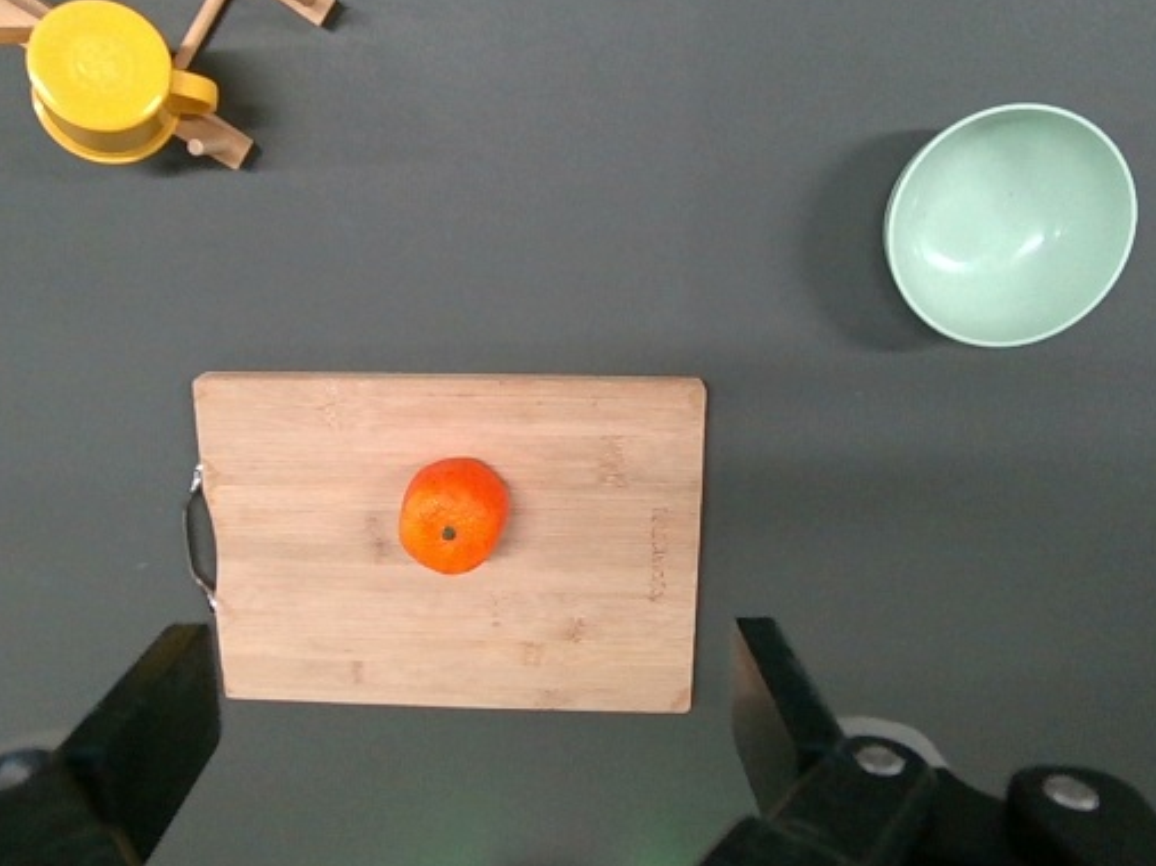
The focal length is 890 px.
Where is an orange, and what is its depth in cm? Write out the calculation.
Pixel: (459, 504)
Edges: (426, 565), (478, 461)
Apparent span = √((478 - 426)² + (565 - 461)²) = 116 px
Physical span ≈ 7.1 cm
Depth = focal length × physical span / apparent span = 890 × 7.1 / 116 = 54.5 cm
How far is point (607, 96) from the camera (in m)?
0.531
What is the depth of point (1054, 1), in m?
0.506
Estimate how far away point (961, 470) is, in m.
0.571
